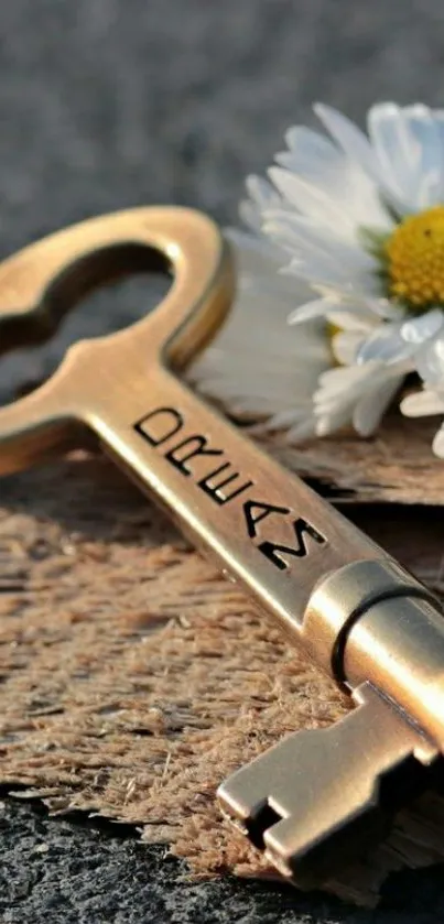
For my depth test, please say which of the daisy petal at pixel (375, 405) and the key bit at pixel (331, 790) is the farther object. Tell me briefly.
The more distant is the daisy petal.
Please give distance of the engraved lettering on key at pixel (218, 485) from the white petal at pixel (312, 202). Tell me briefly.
The distance is about 2.5 centimeters.
